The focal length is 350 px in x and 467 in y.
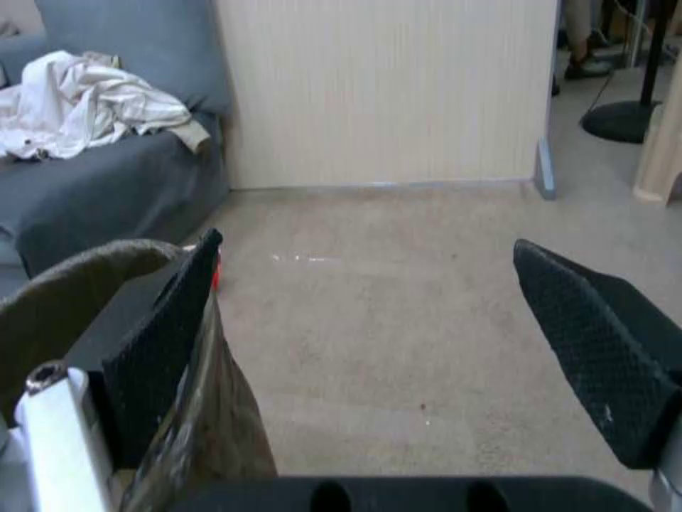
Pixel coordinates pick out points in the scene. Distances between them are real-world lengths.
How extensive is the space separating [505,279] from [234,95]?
1.089 metres

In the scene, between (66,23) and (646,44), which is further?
(646,44)

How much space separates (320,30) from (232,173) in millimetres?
577

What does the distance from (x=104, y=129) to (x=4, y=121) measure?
325mm

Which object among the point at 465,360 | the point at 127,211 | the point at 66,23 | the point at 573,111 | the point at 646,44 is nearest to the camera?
the point at 465,360

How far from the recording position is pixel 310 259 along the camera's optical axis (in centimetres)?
101.9

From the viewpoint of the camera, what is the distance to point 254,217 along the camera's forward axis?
128.5 centimetres

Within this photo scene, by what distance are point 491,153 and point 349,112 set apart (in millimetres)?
524

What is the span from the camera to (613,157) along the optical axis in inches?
50.94

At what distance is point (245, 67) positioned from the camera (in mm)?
1295

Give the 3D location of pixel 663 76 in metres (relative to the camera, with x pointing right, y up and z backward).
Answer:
(1.839, 0.780, -1.958)

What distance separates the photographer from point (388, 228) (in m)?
1.100

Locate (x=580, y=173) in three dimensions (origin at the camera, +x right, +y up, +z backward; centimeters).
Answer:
(85.4, 22.8, -122.7)

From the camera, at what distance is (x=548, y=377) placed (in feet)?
2.008

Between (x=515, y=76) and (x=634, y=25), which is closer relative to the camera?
(x=515, y=76)

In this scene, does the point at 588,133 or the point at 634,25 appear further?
the point at 634,25

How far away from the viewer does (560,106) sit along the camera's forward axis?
187.7 centimetres

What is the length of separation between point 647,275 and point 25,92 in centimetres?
172.6

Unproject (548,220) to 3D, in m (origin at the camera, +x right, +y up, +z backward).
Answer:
(0.614, 0.084, -1.026)

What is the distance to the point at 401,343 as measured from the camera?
2.387ft

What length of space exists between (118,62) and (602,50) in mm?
3429

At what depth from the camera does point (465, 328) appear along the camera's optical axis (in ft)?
2.399

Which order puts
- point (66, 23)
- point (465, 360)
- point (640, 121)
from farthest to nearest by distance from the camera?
point (640, 121), point (66, 23), point (465, 360)
